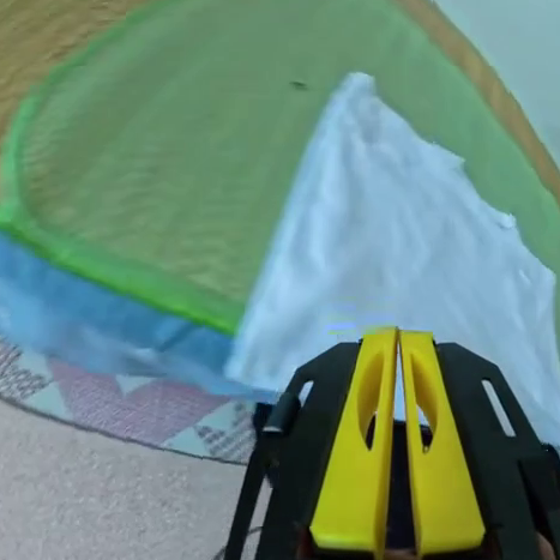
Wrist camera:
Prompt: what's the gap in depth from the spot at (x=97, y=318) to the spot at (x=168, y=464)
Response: approximately 50.5 centimetres

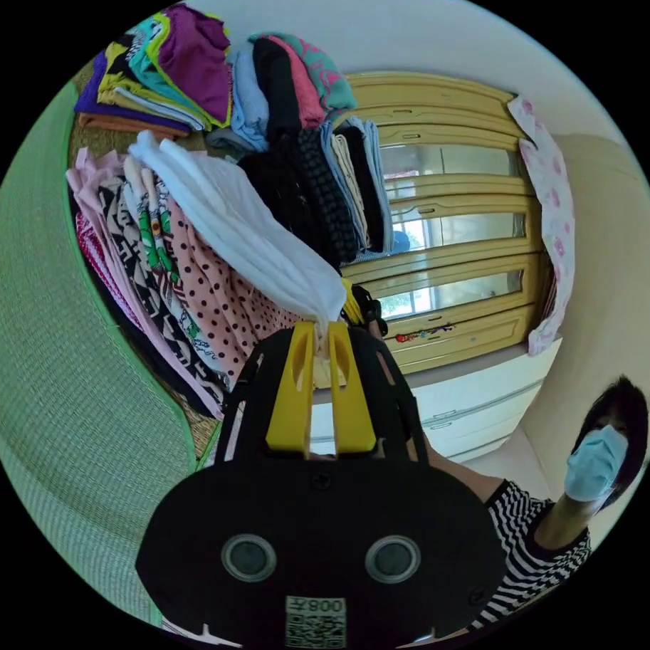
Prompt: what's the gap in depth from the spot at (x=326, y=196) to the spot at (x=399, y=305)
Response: approximately 71.1 centimetres

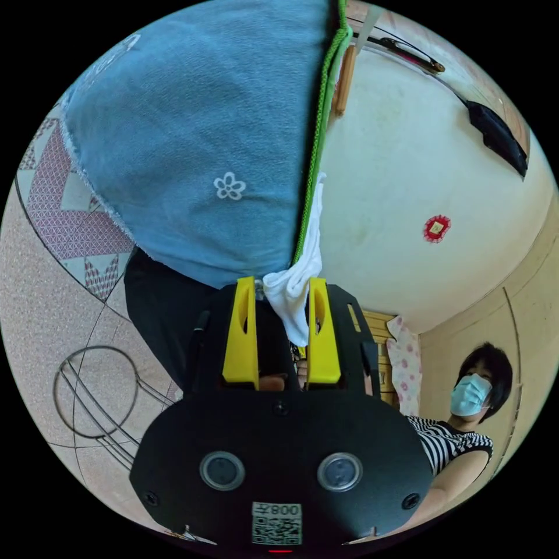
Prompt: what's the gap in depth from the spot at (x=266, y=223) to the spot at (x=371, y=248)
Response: approximately 132.7 centimetres

